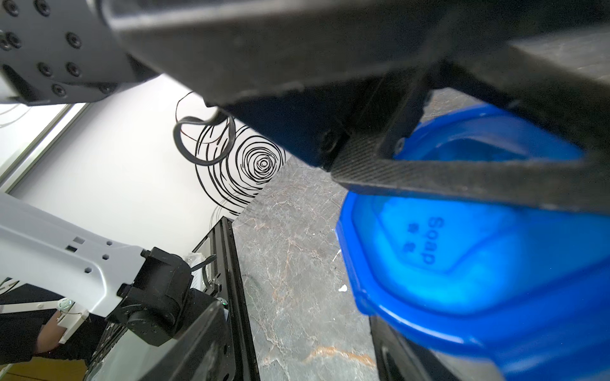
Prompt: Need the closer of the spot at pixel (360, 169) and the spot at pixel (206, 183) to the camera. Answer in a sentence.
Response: Weighing the spot at pixel (360, 169) against the spot at pixel (206, 183) for camera distance, the nearer is the spot at pixel (360, 169).

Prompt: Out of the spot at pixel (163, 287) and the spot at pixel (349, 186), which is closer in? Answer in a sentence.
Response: For the spot at pixel (163, 287) versus the spot at pixel (349, 186), closer to the camera is the spot at pixel (349, 186).

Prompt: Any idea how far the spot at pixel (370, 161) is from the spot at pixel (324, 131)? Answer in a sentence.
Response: The spot at pixel (370, 161) and the spot at pixel (324, 131) are 0.020 metres apart.

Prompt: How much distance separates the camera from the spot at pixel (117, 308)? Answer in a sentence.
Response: From where the picture was taken, the spot at pixel (117, 308) is about 0.240 metres away.

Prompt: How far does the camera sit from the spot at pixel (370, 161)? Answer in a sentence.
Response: Seen from the camera, the spot at pixel (370, 161) lies at a depth of 0.078 metres.

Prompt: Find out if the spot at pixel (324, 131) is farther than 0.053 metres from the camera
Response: yes

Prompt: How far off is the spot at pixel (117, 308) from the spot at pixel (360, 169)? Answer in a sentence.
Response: The vector from the spot at pixel (360, 169) to the spot at pixel (117, 308) has a length of 0.309 metres.

